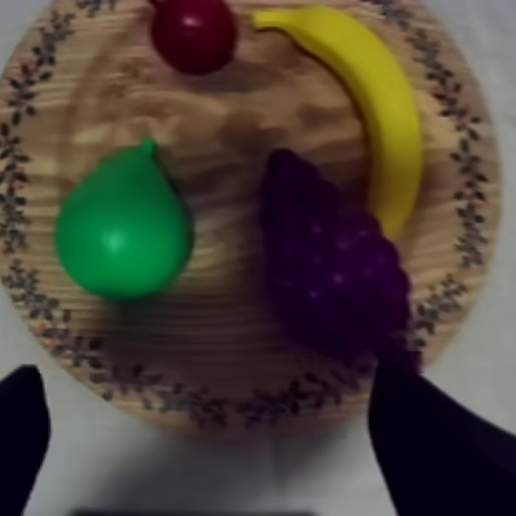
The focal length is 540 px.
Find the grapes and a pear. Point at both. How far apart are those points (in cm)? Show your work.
Grapes: at (331, 268), depth ≈ 24.4 cm
Pear: at (121, 231), depth ≈ 23.1 cm
Offset in the image plane ≈ 9.6 cm
Depth offset = 24.4 - 23.1 = 1.3 cm
Straight-line distance = √(offset in the image plane² + depth offset²) = √(9.6² + 1.3²) = 9.7 cm
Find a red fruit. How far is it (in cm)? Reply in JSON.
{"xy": [194, 36], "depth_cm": 25.9}
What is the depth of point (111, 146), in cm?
29.1
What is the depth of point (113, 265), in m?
0.233
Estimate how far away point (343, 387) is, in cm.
27.9
